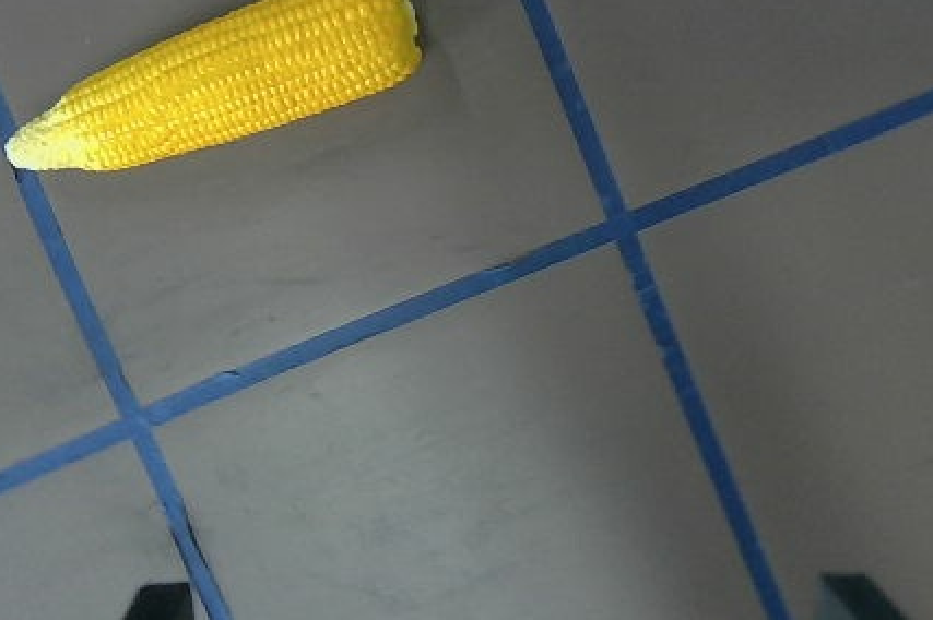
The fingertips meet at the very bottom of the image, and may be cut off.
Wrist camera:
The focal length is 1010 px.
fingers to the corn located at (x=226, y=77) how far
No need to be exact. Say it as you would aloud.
Eleven inches.
